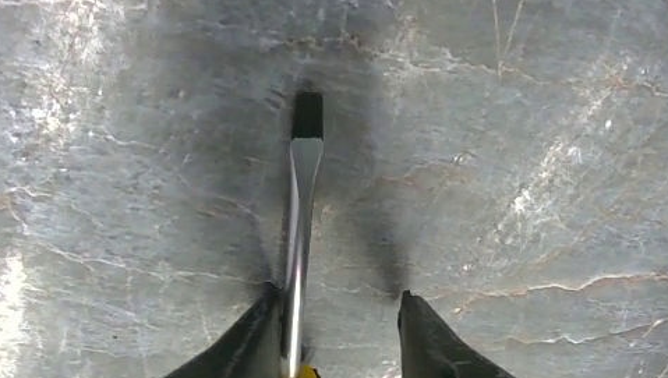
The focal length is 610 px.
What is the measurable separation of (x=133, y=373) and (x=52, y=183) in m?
0.059

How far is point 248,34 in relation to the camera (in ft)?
0.370

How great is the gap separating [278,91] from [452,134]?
38 millimetres

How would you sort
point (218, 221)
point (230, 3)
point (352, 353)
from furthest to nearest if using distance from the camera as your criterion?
point (352, 353)
point (218, 221)
point (230, 3)

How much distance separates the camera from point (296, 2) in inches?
4.36

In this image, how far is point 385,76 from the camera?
120 mm

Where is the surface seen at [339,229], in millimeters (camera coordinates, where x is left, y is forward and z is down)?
(-1, 139, 9)

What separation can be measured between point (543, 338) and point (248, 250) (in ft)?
0.294

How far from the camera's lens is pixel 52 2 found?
10.5cm

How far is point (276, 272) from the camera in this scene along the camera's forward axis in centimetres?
14.3

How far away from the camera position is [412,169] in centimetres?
13.3

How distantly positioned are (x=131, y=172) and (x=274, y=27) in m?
0.042

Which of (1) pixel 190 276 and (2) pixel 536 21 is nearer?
(2) pixel 536 21

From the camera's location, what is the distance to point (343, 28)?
114mm

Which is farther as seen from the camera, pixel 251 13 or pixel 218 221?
pixel 218 221

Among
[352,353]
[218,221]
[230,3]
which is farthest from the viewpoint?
[352,353]

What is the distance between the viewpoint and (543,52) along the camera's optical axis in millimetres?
122

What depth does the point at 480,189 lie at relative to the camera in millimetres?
138

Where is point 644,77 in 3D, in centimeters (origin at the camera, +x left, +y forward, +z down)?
(-6.6, 12.8, -2.4)

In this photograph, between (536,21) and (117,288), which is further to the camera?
(117,288)

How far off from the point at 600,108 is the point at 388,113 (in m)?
0.047

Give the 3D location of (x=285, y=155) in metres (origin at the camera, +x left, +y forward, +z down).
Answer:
(0.010, 0.127, -0.007)

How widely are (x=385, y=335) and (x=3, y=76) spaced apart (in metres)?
0.106
